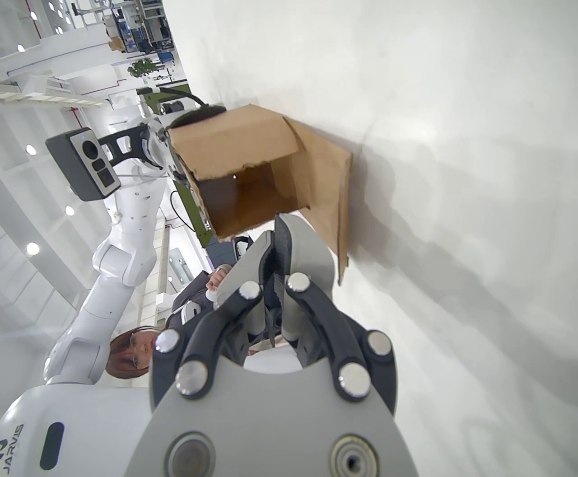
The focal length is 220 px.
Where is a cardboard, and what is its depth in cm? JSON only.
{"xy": [251, 163], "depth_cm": 13.5}
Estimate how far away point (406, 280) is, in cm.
9.9
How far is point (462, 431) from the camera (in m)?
0.098
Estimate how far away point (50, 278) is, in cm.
402.6
